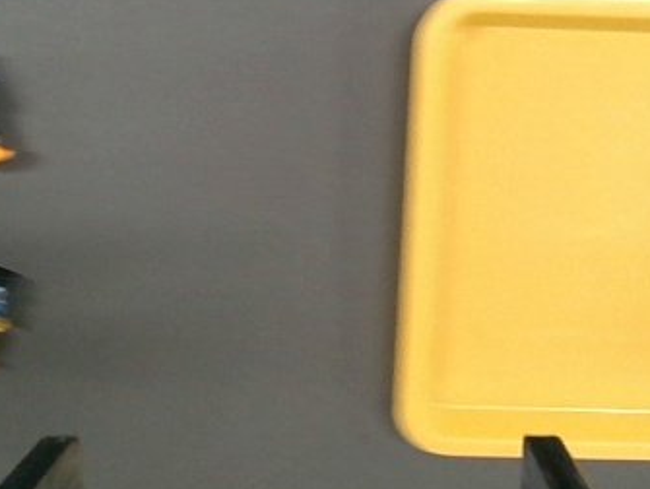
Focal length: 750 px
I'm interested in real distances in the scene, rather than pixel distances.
Question: How much distance lies between the spot at pixel <385, 191> and the spot at pixel <559, 363>, point to point?
Answer: 189 mm.

Question: Please determine how far apart the spot at pixel <121, 222> and the spot at pixel <293, 367> are.
Answer: 168 mm.

Question: How much distance lies between the spot at pixel <326, 134> and the spot at pixel <398, 200>, point to point?
Answer: 70 mm.

Question: What depth does the camera see the spot at pixel <326, 134> at?
Answer: 524 mm.

Question: What's the z-distance of the spot at pixel <121, 222> from the camera?
Answer: 548 mm.

Question: What's the depth to the spot at pixel <385, 191>?
Answer: 534 mm.

